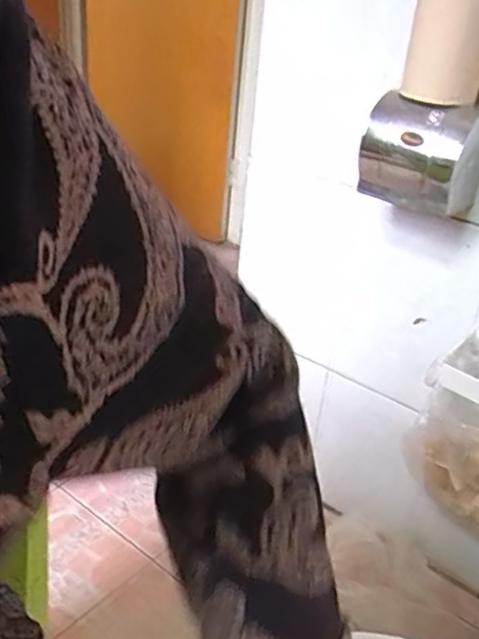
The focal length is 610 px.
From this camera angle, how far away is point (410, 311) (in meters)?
0.889

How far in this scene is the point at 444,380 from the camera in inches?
29.50

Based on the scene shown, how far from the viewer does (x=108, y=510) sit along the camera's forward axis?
3.503ft

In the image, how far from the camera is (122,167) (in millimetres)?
264

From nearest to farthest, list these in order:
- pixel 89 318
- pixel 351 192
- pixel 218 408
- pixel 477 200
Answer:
pixel 89 318
pixel 218 408
pixel 477 200
pixel 351 192

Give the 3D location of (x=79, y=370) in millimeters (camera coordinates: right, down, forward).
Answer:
(-67, 21, 257)

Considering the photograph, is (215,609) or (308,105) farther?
(308,105)

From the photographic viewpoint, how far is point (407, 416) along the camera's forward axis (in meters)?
0.935

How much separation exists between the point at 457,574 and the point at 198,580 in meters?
0.729

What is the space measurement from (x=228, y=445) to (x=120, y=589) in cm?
68.6

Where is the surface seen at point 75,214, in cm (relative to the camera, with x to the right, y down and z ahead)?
(-6.3, -4.0, 24.2)

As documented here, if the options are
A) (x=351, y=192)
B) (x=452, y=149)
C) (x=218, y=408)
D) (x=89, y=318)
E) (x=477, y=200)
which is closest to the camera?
(x=89, y=318)

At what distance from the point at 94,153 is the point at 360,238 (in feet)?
2.281

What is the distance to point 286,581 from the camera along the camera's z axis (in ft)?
1.143

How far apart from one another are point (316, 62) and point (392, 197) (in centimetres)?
26.3

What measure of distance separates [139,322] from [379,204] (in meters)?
0.633

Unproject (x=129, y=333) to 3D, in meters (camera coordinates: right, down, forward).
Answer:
(-0.050, 0.007, 0.278)

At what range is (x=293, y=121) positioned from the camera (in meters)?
0.929

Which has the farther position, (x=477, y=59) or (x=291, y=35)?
(x=291, y=35)

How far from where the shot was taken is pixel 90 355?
0.852 ft

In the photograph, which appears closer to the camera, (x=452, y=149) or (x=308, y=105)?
(x=452, y=149)

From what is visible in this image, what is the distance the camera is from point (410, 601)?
0.908 meters
